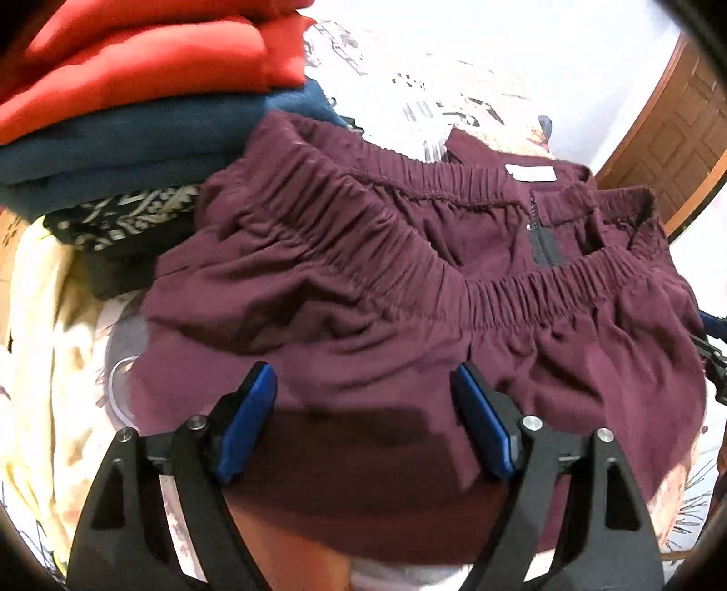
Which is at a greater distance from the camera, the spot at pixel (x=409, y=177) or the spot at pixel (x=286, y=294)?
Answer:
spot at pixel (x=409, y=177)
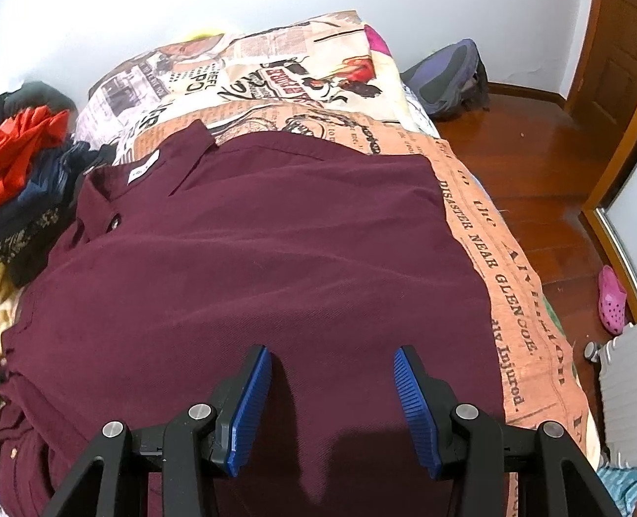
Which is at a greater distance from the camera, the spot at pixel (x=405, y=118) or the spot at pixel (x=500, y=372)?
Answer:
spot at pixel (x=405, y=118)
